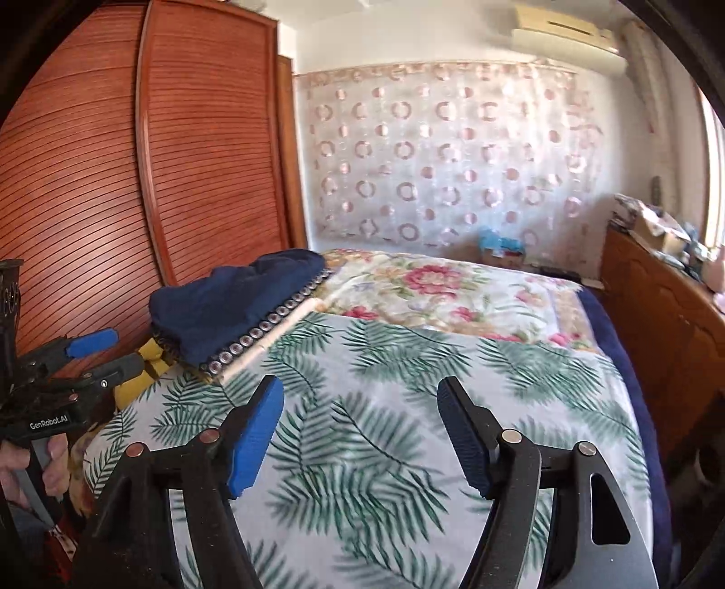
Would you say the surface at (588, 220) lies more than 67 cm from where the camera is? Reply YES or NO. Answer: YES.
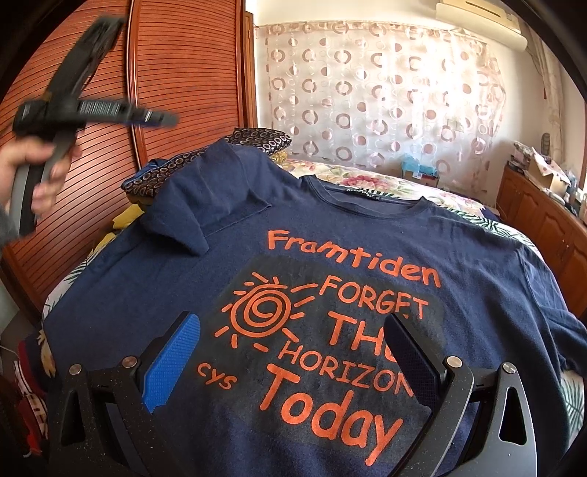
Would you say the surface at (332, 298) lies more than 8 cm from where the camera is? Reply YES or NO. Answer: YES.
